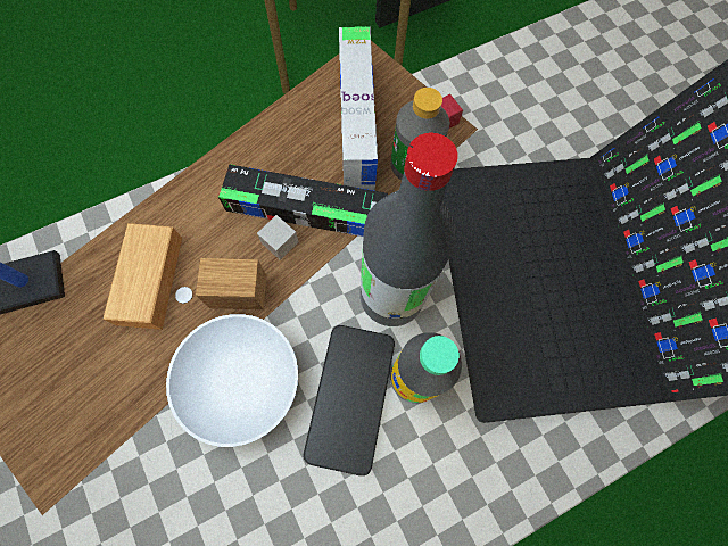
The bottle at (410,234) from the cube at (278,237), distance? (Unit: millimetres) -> 245 mm
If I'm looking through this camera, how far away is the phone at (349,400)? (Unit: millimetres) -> 525 mm
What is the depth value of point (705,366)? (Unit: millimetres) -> 487 mm
